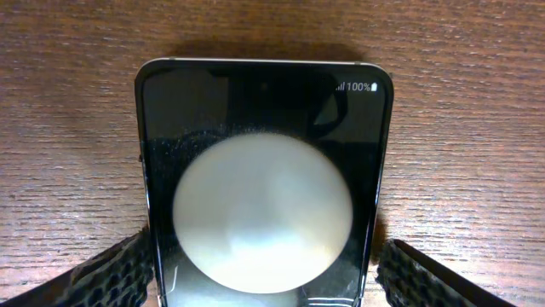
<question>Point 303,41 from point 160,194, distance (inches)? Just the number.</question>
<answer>2.4</answer>
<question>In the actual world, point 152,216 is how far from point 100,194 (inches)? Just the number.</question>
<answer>0.9</answer>
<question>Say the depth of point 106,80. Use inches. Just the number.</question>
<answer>3.2</answer>
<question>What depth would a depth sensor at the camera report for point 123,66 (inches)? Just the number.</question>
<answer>3.2</answer>
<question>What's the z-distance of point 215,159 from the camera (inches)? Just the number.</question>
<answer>3.1</answer>
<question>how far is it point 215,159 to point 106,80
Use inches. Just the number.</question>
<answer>1.6</answer>
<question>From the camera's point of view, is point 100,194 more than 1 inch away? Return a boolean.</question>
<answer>true</answer>
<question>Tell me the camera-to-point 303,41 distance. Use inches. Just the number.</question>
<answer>3.1</answer>
